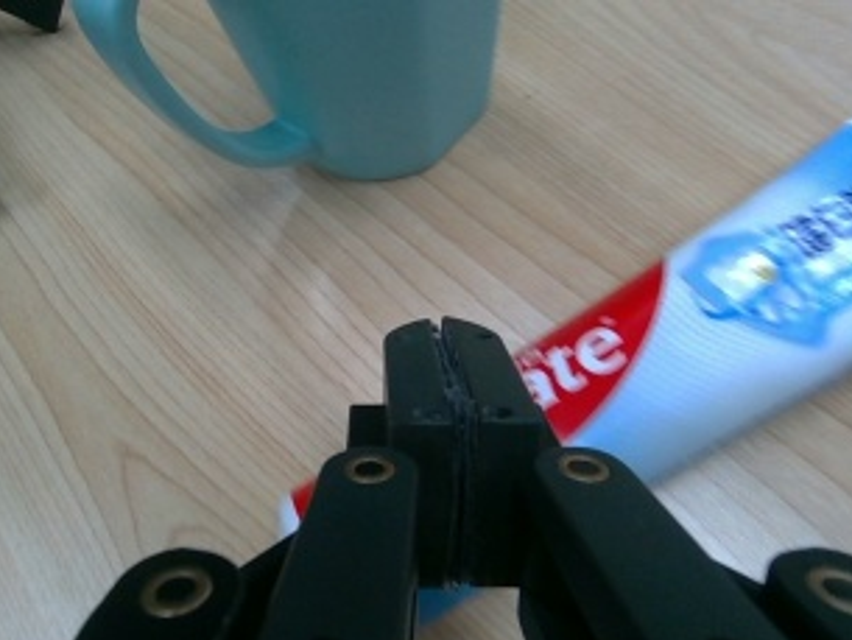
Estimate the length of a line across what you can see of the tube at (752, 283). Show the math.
Real size ≈ 4.3 cm
Endpoints: (712, 226), (822, 384)
Size in the image = √((822 - 712)² + (384 - 226)²) = 193 px
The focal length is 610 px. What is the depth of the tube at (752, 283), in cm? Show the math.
Distance from the camera = focal length × real size / size in the image = 610 × 4.3 / 193 = 13.6 cm
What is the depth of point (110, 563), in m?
0.158
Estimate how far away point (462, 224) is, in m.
0.184
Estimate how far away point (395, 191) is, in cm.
19.4
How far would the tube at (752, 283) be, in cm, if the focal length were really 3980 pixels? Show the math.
Distance from the camera = focal length × real size / size in the image = 3980 × 4.3 / 193 = 88.7 cm
